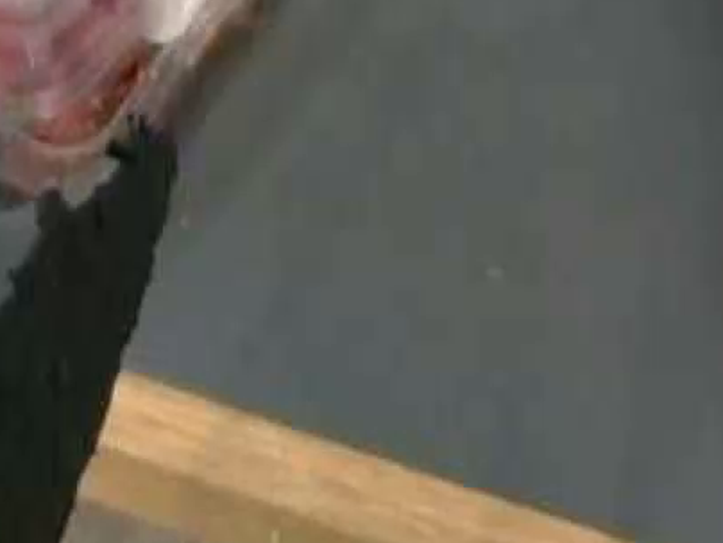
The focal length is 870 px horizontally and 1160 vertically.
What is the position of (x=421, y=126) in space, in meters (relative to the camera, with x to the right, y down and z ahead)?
(0.022, -0.039, 0.308)

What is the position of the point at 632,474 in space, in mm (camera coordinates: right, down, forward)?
(73, 40, 229)

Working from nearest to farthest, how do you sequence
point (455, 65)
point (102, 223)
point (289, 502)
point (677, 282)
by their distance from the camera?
point (102, 223) → point (289, 502) → point (677, 282) → point (455, 65)

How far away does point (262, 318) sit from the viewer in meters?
0.256

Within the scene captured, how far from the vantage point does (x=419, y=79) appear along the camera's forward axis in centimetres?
32.3

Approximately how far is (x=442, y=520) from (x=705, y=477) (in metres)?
0.072

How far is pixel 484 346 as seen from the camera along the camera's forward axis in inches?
9.93

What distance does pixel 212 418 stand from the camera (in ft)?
0.780

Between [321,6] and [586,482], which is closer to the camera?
[586,482]

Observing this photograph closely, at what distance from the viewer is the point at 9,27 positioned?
26.5 cm

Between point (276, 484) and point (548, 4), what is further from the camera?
point (548, 4)

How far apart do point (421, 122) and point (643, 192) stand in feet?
0.263

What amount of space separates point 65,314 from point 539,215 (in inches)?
8.21

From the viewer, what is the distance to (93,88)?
0.263 meters

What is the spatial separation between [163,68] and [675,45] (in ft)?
0.667

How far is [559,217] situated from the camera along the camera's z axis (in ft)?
0.926

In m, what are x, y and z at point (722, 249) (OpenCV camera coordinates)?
(0.120, -0.005, 0.276)

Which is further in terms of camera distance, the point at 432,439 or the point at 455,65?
the point at 455,65

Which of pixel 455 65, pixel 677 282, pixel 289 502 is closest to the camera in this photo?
pixel 289 502

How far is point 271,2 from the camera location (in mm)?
346

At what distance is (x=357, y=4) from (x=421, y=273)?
11.7cm

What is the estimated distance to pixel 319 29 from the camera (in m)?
0.338

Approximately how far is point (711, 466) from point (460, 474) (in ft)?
0.226
